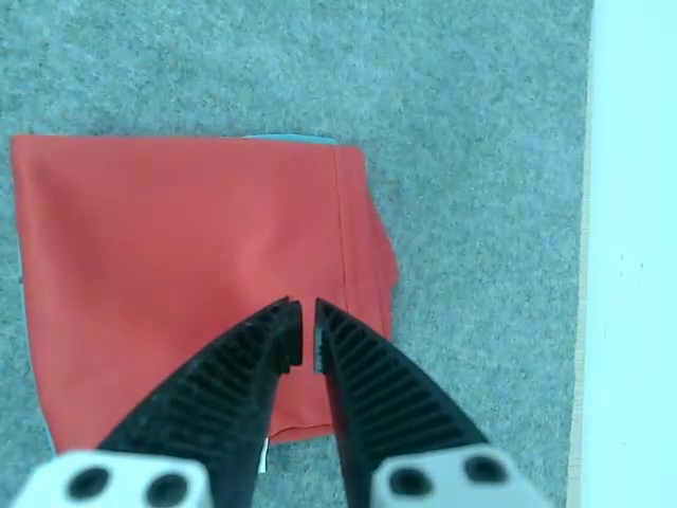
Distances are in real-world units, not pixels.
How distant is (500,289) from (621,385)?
0.379ft

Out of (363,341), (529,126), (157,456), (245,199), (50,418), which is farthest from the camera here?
(529,126)

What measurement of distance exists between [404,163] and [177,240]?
0.15 m

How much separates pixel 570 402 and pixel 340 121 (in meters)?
0.27

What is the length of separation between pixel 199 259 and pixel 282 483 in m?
0.14

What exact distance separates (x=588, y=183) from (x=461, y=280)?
0.467 ft

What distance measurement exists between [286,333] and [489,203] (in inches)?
9.81

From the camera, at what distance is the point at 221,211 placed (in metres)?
0.23

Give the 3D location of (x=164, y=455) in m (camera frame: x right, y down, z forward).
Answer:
(-0.028, 0.034, 0.080)

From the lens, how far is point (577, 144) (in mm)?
370

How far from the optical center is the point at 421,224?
1.016 feet

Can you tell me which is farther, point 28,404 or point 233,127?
point 233,127

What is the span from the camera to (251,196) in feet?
0.77

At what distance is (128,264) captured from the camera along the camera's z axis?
0.21 m

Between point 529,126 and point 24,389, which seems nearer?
point 24,389

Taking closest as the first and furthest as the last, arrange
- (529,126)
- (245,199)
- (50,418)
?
1. (50,418)
2. (245,199)
3. (529,126)

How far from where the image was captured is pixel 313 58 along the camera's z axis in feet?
0.92

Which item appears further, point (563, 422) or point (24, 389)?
point (563, 422)

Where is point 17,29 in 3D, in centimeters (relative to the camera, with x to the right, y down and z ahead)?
(-14.5, -10.0, 22.0)

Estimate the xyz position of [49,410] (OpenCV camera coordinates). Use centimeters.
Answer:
(-11.3, 6.5, 19.2)

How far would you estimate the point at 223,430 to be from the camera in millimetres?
87

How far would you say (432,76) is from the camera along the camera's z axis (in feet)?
1.04

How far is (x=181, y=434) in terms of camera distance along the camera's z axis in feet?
0.28
